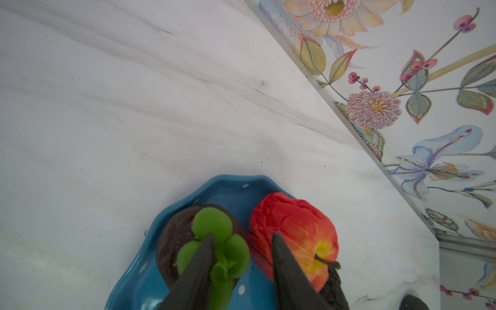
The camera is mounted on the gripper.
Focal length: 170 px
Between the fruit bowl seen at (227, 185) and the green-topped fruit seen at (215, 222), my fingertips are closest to the green-topped fruit.
